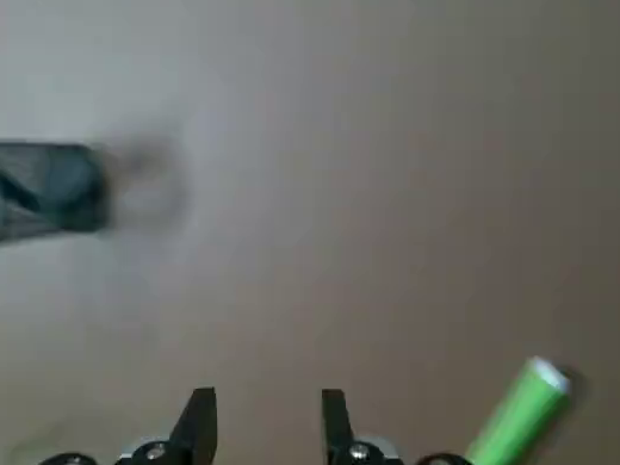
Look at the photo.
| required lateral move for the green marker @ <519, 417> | Right |
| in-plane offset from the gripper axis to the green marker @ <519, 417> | 15 cm to the right, 7 cm down |
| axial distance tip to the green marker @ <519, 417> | 13 cm |
